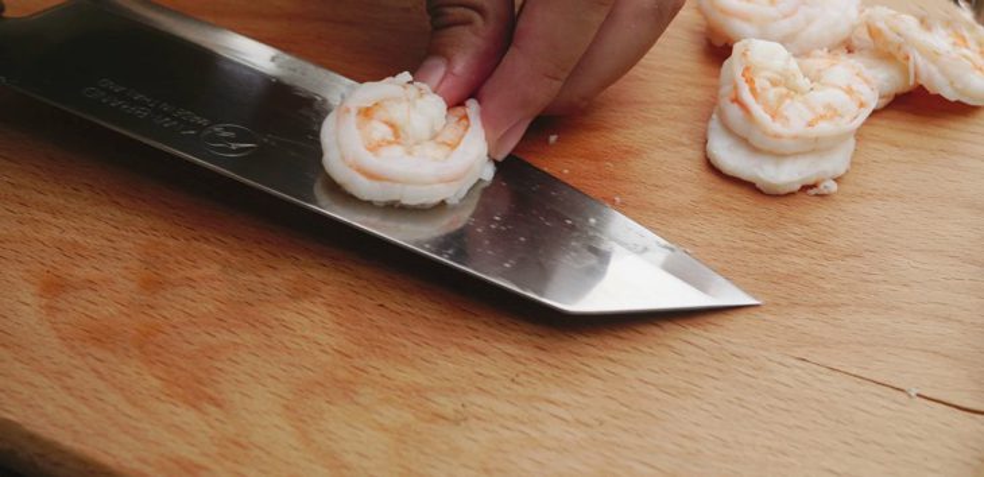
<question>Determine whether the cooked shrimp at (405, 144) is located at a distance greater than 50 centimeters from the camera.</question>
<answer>no</answer>
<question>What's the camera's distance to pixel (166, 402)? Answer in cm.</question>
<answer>31.1 centimeters</answer>
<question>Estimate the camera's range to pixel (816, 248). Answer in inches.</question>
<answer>14.2 inches</answer>
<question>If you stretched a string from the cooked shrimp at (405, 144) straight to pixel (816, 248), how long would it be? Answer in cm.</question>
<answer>11.2 centimeters</answer>
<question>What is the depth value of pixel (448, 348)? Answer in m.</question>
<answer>0.329 meters</answer>
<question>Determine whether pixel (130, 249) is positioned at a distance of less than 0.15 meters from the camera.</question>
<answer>no</answer>
